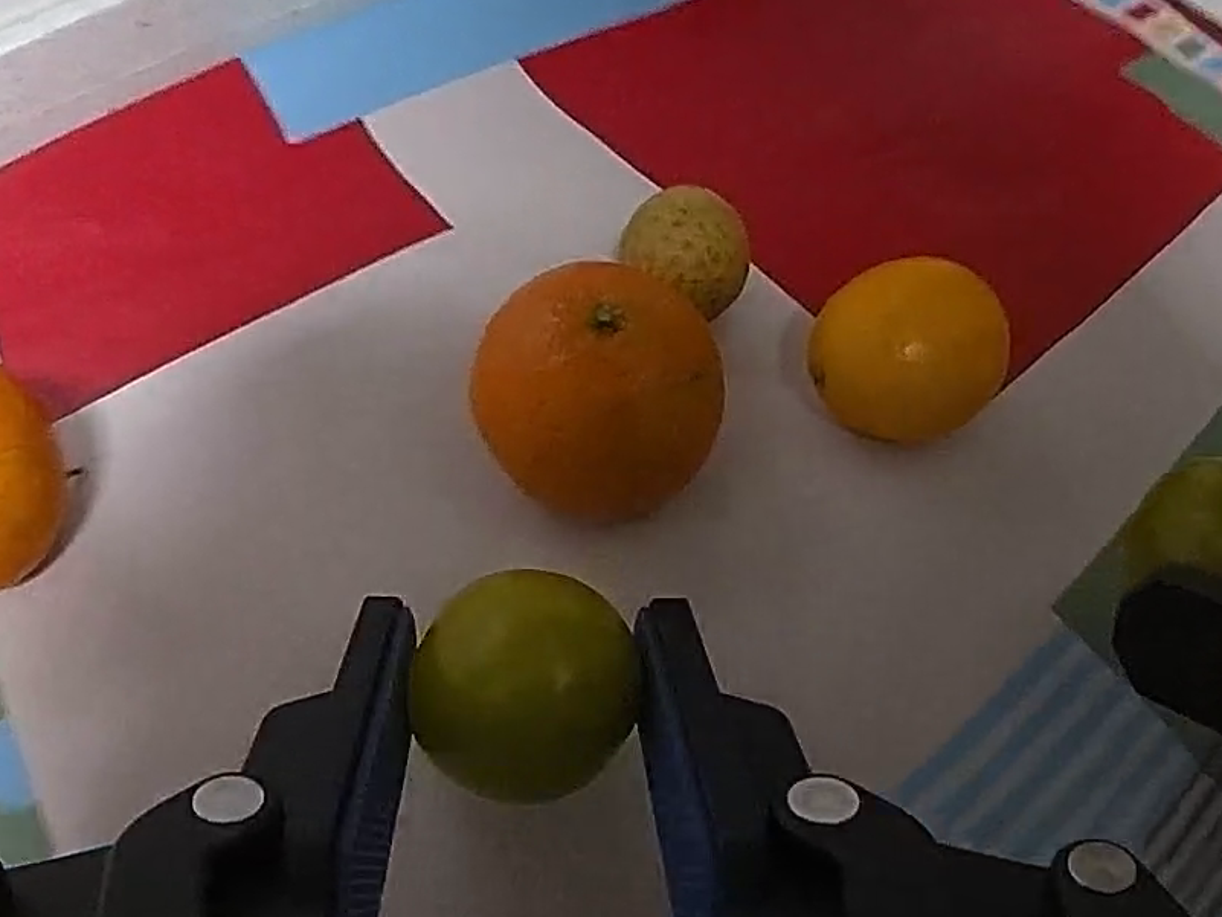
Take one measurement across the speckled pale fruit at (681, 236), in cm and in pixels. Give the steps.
Physical size ≈ 2.5 cm
Opposite edges: (638, 208), (747, 281)
Size in pixels = √((747 − 638)² + (281 − 208)²) = 131 px
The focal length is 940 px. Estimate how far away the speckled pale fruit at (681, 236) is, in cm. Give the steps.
Depth = focal length × physical size / size in pixels = 940 × 2.5 / 131 = 17.9 cm
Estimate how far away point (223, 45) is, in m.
0.234
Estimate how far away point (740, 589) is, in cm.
14.8
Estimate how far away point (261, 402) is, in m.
0.178
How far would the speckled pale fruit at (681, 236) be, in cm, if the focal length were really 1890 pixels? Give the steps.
Depth = focal length × physical size / size in pixels = 1890 × 2.5 / 131 = 36.1 cm
